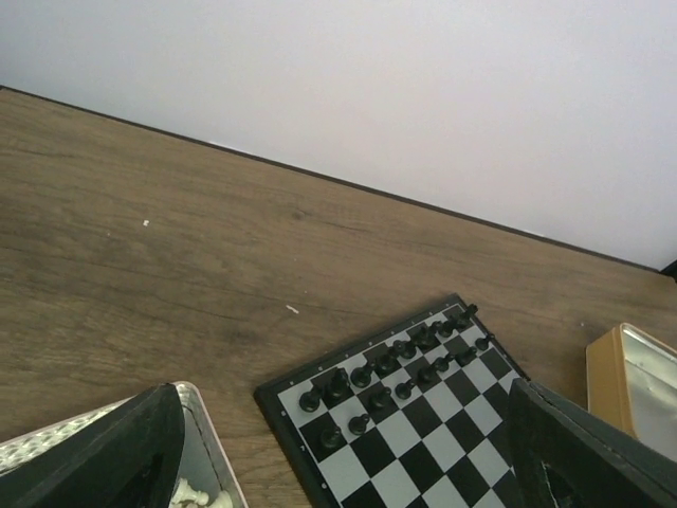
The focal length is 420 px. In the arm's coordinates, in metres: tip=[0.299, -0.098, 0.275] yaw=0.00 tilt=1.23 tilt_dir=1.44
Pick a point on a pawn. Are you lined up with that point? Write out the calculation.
Pawn: at (358, 422)
Going straight down, the gripper lands: below the picture
Gap right in the picture ~ -0.005 m
Gap up in the picture ~ -0.012 m (measured parallel to the ground, though from here the point appears above the landing spot)
Picture right, in the arm's axes = (cos(yaw), sin(yaw)) = (cos(0.00), sin(0.00)) = (1.000, 0.000)
Picture up, in the arm's axes = (-sin(yaw), cos(yaw)) = (0.000, 1.000)
Move = gap right * picture right + gap up * picture up = -0.005 * (1.000, 0.000) + (-0.012) * (0.000, 1.000) = (-0.005, -0.012) m
New position = tip + move = (0.299, -0.098) + (-0.005, -0.012) = (0.294, -0.110) m
Distance to move = sqrt((-0.005)**2 + (-0.012)**2) = 0.013 m
Lined up (within 0.02 m)? 0.013 < 0.02, so yes
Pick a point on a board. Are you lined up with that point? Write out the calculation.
Board: at (431, 449)
Going straight down, the gripper lands: below the picture
Gap right in the picture ~ 0.170 m
Gap up in the picture ~ 0.093 m
Picture right, in the arm's axes = (cos(yaw), sin(yaw)) = (cos(0.00), sin(0.00)) = (1.000, 0.000)
Picture up, in the arm's axes = (-sin(yaw), cos(yaw)) = (0.000, 1.000)
Move = gap right * picture right + gap up * picture up = 0.170 * (1.000, 0.000) + 0.093 * (0.000, 1.000) = (0.170, 0.093) m
New position = tip + move = (0.299, -0.098) + (0.170, 0.093) = (0.469, -0.005) m
Distance to move = sqrt(0.170**2 + 0.093**2) = 0.194 m
Lined up (within 0.02 m)? 0.194 >= 0.02, so no
